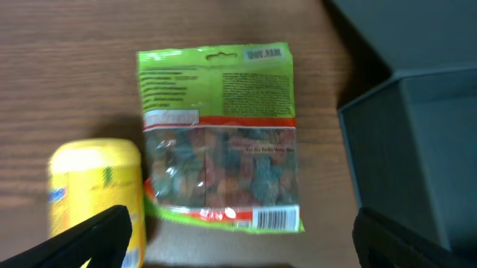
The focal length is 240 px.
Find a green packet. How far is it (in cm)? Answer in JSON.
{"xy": [220, 185], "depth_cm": 18.8}
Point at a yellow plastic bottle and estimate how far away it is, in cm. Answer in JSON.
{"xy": [95, 164], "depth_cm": 15.5}
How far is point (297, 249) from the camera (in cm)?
21.3
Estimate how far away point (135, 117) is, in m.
0.217
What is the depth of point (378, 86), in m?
0.176
